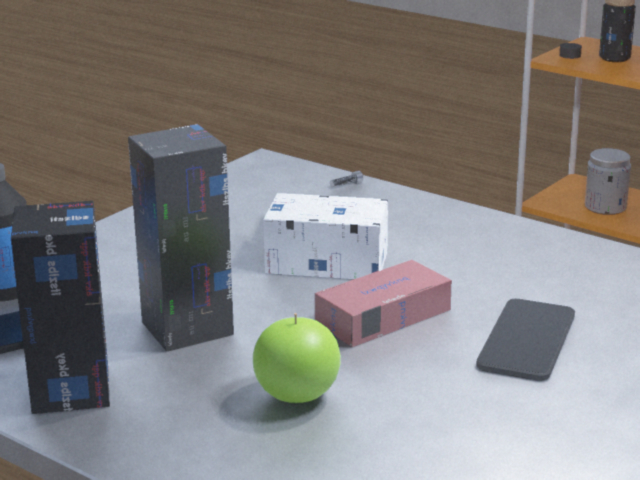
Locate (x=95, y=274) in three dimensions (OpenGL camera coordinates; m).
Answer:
(-0.195, -0.030, -1.102)

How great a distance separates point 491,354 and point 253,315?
0.255 m

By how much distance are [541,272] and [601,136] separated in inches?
104.09

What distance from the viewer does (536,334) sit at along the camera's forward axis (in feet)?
4.130

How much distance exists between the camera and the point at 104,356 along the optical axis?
1136 millimetres

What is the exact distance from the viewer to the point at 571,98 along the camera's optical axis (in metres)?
4.292

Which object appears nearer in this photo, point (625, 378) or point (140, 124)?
point (625, 378)

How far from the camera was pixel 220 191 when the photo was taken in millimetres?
1211

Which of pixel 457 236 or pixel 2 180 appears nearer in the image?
pixel 2 180

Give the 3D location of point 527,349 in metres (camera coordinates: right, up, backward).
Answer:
(0.201, -0.106, -1.232)

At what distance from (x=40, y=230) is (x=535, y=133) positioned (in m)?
3.048

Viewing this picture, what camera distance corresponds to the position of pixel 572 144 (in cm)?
276.3

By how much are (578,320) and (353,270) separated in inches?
9.79

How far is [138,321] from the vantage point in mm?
1308

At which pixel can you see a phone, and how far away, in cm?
[526, 339], 125.0 cm

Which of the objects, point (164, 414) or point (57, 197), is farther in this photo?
point (57, 197)

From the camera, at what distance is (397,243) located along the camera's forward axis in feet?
4.850

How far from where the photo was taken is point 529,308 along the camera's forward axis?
51.55 inches
